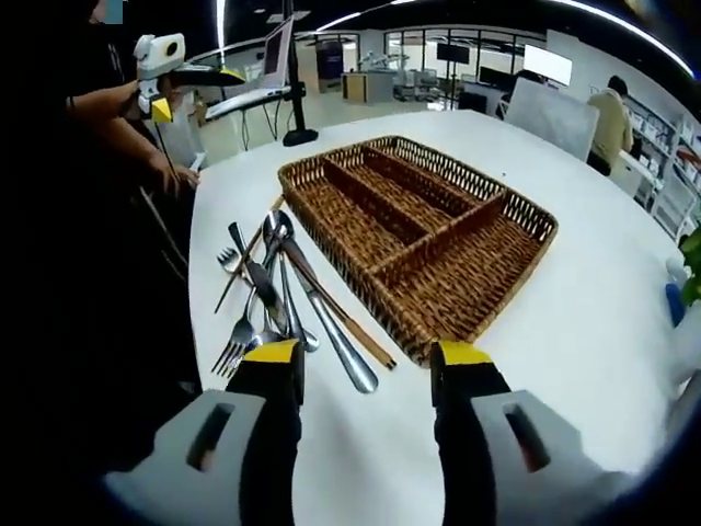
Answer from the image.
Question: Need depth of the spot at pixel (492, 409) from the camera. I need it in cm.
Answer: 4.8 centimetres

